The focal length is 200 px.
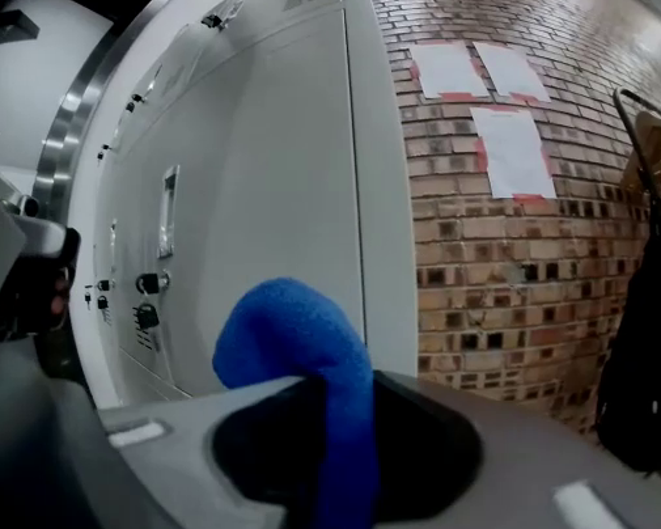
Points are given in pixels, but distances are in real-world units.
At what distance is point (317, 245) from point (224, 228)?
91 millimetres

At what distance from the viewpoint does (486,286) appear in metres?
0.42

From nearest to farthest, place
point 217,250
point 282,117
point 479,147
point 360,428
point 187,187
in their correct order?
point 360,428 < point 282,117 < point 217,250 < point 187,187 < point 479,147

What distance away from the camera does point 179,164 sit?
19.8cm

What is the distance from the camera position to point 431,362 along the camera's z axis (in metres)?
0.47

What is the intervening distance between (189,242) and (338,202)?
162mm

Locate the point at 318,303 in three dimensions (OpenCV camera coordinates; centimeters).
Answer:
(-0.6, 1.9, 9.7)

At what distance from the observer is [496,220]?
16.19 inches

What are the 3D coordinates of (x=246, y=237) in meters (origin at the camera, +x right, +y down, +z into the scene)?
(-0.066, -0.021, 0.152)

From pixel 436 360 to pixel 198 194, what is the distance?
0.61 m

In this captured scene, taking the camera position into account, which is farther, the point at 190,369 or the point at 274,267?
the point at 190,369

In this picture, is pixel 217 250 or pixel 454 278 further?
pixel 454 278

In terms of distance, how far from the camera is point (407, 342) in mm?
108

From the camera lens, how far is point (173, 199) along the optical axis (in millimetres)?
199

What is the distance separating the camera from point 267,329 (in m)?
0.10

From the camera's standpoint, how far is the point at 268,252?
0.14m

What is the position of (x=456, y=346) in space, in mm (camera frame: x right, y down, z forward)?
(336, 221, 444)

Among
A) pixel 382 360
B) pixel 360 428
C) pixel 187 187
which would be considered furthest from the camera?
pixel 187 187

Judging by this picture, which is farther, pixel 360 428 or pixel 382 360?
pixel 382 360

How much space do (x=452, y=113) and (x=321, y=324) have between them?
70.2 centimetres

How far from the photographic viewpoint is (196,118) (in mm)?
192

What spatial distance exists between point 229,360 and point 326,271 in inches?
3.19

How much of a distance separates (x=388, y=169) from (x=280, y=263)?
9.5 centimetres
